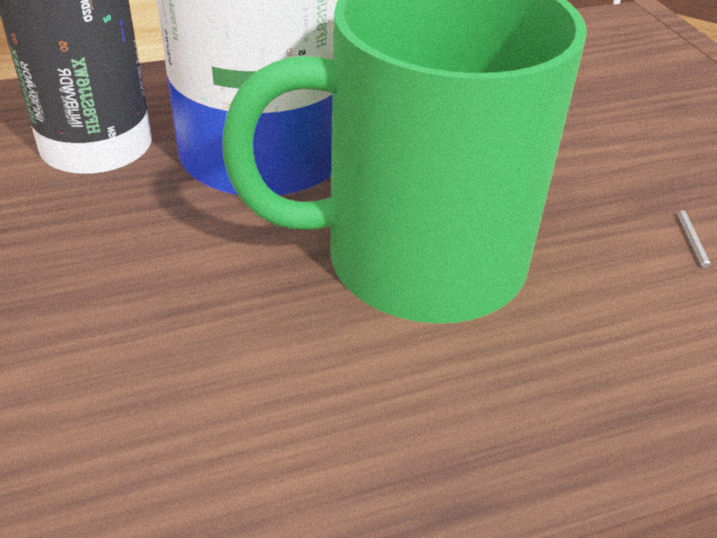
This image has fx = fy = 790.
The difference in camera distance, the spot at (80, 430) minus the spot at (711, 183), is -0.107m.
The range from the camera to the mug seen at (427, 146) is 0.230m.
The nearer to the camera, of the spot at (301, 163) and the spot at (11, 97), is the spot at (301, 163).
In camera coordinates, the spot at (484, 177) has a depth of 0.237m.
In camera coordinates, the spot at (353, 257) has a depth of 0.276m.
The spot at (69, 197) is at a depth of 0.323m.
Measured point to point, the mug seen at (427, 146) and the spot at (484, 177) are 0.021m apart.
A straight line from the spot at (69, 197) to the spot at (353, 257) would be 0.128m long.
